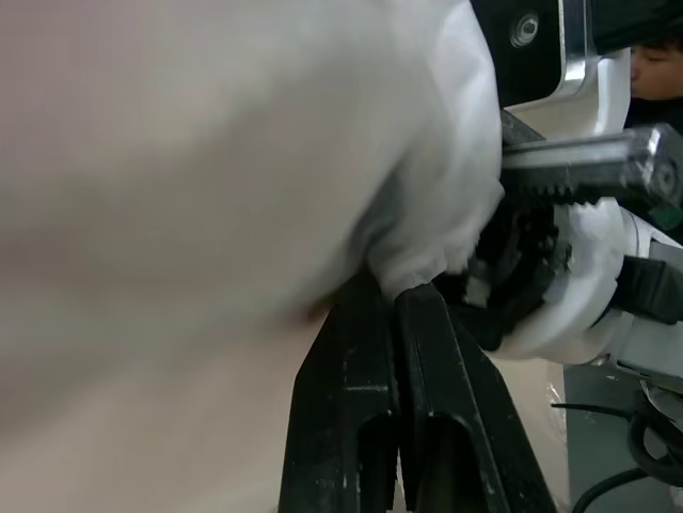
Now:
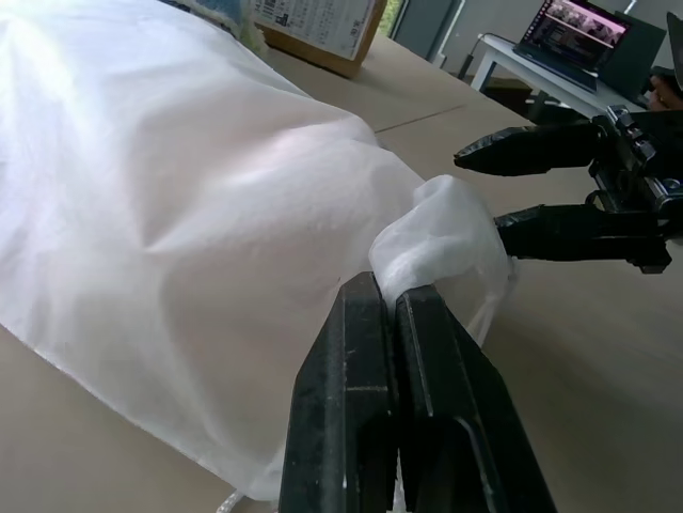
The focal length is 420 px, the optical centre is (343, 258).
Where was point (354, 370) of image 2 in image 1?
on the gripper
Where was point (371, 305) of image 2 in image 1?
on the gripper
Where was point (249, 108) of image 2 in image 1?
out of view
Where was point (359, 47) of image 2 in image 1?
out of view
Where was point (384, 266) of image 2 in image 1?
moved
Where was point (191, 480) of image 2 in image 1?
out of view
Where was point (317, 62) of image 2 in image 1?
out of view
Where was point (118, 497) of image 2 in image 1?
out of view
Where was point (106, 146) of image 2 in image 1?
out of view
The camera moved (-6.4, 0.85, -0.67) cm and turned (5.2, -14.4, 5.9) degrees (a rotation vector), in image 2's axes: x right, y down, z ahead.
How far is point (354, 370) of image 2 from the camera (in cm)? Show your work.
In image 1: it moves with the camera, so can't triangulate
Depth by eye ≈ 6.2 cm
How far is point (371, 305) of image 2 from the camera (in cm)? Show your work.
In image 1: it moves with the camera, so can't triangulate
Depth by eye ≈ 7.4 cm
